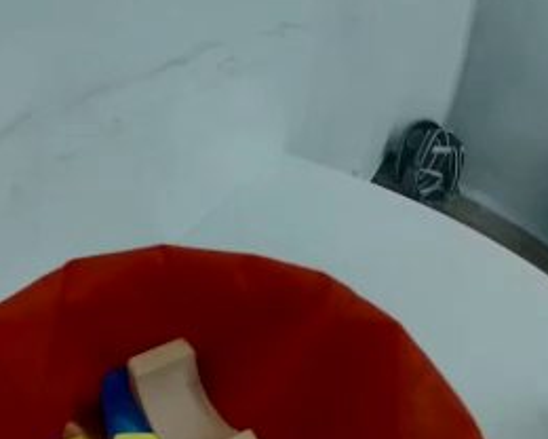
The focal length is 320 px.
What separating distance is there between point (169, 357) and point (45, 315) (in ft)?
0.186

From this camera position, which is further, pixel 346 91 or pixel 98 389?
pixel 346 91

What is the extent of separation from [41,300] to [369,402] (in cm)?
11.5

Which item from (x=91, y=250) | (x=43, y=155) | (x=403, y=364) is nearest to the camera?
(x=403, y=364)

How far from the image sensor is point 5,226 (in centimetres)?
17.1

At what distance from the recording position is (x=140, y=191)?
300mm

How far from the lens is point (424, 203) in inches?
85.48

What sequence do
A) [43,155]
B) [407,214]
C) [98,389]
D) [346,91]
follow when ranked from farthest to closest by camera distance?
1. [346,91]
2. [407,214]
3. [43,155]
4. [98,389]

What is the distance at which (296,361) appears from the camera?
0.109 m

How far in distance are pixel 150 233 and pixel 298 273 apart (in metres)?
0.258

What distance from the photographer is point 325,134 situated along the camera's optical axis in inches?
32.74

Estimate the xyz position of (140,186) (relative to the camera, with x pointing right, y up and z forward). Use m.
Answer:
(-0.124, 0.037, 0.298)

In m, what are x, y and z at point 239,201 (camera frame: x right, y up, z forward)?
(-0.048, 0.026, 0.470)

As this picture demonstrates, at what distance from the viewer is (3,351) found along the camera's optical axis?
0.237 ft

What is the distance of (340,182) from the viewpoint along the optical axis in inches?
21.91

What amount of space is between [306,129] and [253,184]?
0.790ft

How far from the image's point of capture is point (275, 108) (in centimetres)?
52.7

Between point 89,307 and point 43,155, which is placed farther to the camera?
point 43,155

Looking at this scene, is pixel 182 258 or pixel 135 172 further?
pixel 135 172

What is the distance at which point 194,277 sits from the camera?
0.113 m

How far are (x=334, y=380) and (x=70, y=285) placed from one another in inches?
3.85

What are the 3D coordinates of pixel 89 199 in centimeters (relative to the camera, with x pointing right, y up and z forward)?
(-14.8, 2.4, 24.1)

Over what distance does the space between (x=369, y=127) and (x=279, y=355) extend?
55.02 inches
